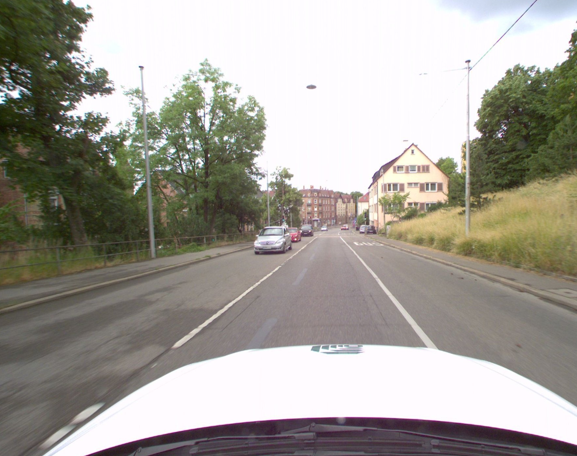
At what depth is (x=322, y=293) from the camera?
7.22 meters

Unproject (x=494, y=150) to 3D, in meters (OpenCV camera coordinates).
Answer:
(25.15, -9.34, 35.31)

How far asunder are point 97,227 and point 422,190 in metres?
41.4

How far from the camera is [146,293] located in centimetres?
855

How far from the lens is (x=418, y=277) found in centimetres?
873

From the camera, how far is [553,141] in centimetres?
1941

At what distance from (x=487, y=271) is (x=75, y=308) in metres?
10.6

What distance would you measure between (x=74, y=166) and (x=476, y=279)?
15645 mm

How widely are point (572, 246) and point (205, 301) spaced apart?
28.2 feet

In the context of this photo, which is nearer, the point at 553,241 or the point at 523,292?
the point at 523,292

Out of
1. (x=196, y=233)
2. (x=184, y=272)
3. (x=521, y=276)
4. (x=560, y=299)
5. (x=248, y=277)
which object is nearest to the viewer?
(x=560, y=299)

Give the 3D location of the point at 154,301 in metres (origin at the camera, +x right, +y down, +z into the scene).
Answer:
(-2.82, 1.57, 7.37)

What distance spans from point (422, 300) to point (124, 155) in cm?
1380

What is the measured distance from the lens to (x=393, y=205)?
153 feet

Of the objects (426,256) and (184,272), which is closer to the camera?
(184,272)

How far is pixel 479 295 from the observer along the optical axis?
6.49 meters

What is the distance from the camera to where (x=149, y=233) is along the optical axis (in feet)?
57.8

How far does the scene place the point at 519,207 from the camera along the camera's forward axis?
13.1 m

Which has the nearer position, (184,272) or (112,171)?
(184,272)

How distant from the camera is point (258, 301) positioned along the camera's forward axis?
22.3 feet

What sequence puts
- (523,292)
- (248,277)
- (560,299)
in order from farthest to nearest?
(248,277) → (523,292) → (560,299)

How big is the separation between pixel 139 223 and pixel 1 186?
89.1 ft

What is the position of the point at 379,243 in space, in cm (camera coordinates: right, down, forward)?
(771, 133, 2578)
